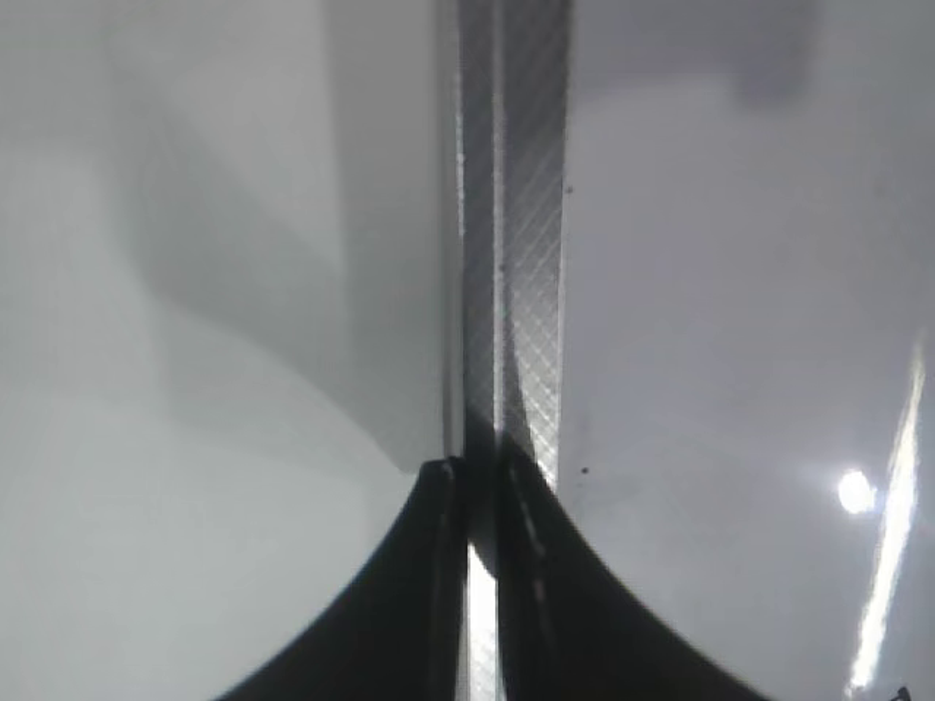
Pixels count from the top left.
end effector aim correction toward the frame strip at (514, 219): 0.5cm to the right; 4.9cm up.
fingertip plane to the frame strip at (514, 219): 2.2cm.
